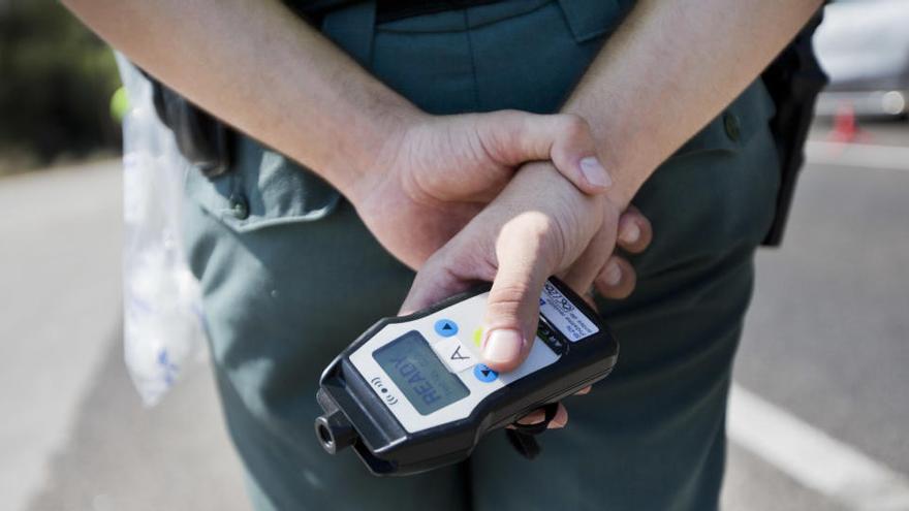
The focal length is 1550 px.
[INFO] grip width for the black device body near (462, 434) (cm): 7.0
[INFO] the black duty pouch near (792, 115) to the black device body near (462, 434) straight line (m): 0.343
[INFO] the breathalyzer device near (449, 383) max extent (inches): 5.8
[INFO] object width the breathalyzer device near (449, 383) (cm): 7.0
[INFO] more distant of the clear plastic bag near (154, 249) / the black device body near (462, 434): clear plastic bag
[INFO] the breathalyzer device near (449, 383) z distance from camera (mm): 733
